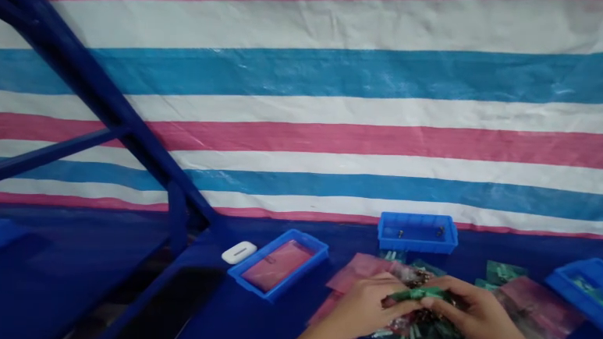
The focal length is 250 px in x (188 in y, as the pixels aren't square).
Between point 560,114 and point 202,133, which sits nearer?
point 560,114

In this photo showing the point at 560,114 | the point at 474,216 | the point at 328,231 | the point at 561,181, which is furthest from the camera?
the point at 328,231

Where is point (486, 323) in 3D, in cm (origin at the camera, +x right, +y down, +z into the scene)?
(20.4, 22.7, 20.5)

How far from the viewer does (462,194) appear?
43.0 cm

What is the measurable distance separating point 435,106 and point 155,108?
1.450 ft

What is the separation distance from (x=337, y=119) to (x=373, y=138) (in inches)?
2.91

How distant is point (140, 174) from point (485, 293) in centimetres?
69.5

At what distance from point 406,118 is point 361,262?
1.113 ft

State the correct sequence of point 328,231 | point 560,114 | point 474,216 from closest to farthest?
1. point 560,114
2. point 474,216
3. point 328,231

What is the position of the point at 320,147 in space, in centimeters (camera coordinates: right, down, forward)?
(3.9, -5.3, 47.0)

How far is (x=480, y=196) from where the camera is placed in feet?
1.355

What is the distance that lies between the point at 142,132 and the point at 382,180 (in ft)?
1.383

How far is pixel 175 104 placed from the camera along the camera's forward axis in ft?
1.552

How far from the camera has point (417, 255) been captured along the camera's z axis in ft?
1.341

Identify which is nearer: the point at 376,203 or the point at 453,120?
the point at 453,120

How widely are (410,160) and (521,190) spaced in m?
0.227

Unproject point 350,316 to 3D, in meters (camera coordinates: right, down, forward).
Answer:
(0.054, 0.231, 0.257)

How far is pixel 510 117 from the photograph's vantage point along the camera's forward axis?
1.079 feet

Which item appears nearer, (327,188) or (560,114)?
(560,114)

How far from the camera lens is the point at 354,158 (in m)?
0.468

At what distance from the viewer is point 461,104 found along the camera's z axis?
0.345 metres

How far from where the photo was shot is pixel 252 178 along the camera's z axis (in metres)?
0.549

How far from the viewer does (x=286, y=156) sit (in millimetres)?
502
